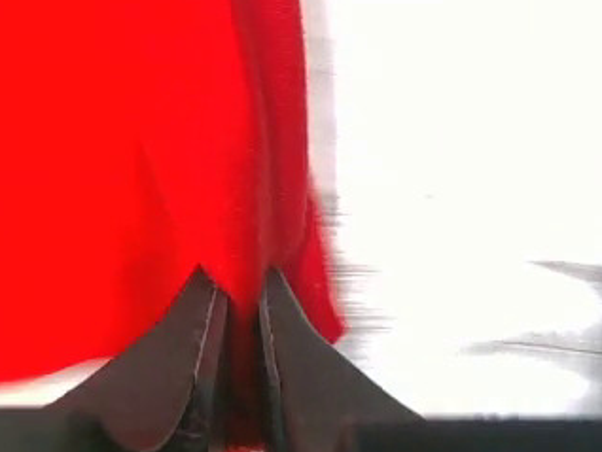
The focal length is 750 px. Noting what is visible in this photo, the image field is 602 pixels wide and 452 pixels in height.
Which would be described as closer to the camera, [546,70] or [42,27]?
[42,27]

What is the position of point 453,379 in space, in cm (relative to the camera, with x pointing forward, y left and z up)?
(17.9, -3.6, -3.6)

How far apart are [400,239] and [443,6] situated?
0.06m

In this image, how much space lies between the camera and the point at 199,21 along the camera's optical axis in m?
0.14

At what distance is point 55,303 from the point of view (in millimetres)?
159

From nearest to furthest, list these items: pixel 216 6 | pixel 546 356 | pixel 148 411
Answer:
pixel 148 411
pixel 216 6
pixel 546 356

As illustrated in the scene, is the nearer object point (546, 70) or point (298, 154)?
point (298, 154)

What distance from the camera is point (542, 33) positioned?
181 mm

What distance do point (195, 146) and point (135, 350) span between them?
53 millimetres

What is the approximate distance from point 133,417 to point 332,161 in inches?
4.49

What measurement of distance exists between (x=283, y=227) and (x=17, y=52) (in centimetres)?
7.2

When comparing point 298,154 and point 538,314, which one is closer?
point 298,154

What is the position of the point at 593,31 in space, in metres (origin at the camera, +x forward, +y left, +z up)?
(0.181, -0.070, 0.047)

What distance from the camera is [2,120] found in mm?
158

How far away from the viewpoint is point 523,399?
0.18 m

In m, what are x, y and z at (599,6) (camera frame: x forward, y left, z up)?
(0.181, -0.071, 0.053)

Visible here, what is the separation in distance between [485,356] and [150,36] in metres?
0.11

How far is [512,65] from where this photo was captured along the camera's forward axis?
18.1 centimetres

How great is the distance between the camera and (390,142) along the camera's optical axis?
0.592ft

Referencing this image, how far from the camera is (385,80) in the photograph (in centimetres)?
18.1

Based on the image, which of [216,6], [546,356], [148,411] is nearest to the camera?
[148,411]

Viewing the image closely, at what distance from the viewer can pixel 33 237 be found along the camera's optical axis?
0.16 metres

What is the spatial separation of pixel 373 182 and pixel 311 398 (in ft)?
0.34
